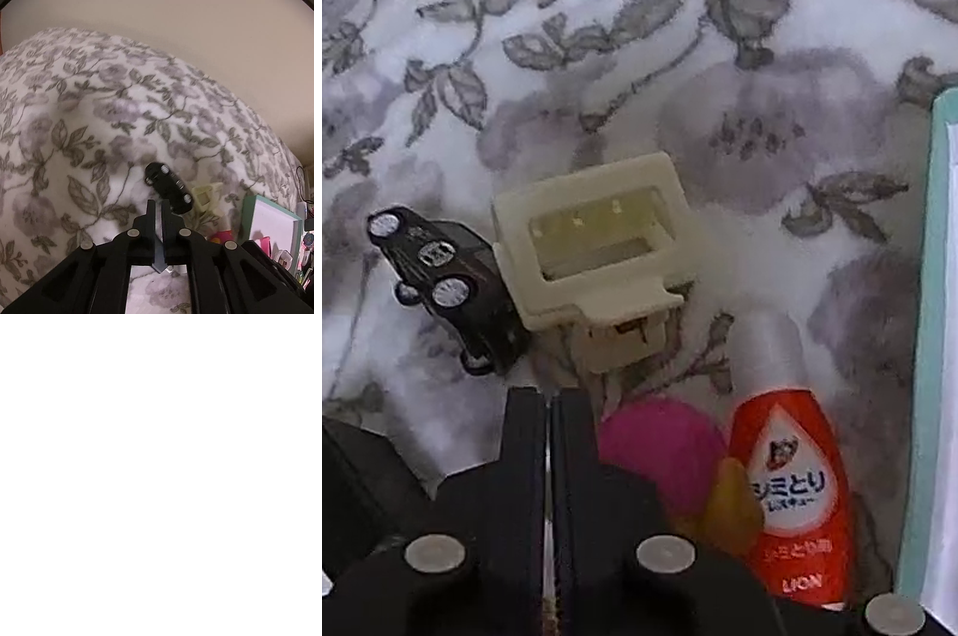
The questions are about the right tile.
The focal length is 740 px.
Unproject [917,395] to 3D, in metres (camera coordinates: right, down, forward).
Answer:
(0.056, 0.017, 0.142)

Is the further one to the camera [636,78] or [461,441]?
[636,78]

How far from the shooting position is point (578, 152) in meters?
0.24

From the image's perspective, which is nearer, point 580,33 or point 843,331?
point 843,331

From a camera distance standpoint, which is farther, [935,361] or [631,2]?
[631,2]

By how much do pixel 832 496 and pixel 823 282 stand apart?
60 millimetres

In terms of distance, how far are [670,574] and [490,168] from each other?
8.06 inches

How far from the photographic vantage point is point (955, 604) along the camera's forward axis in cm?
14.8

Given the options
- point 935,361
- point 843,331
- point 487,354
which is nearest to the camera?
point 935,361

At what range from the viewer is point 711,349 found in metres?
0.20

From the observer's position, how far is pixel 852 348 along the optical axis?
182 mm

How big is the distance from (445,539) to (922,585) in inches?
4.00

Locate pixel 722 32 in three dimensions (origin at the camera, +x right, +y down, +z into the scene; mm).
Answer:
(29, -93, 231)

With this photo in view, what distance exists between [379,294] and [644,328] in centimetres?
11.4

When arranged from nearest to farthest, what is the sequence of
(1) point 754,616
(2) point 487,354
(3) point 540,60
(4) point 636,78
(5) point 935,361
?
1. (1) point 754,616
2. (5) point 935,361
3. (2) point 487,354
4. (4) point 636,78
5. (3) point 540,60

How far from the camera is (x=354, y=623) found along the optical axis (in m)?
0.07

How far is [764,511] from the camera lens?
0.511 feet

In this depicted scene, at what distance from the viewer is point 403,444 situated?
0.23 m

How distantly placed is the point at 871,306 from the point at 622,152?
0.10 metres

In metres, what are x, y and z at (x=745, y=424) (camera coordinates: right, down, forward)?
(0.025, 0.025, 0.171)

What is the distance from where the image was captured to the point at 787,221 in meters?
0.20

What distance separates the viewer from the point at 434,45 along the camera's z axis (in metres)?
0.29
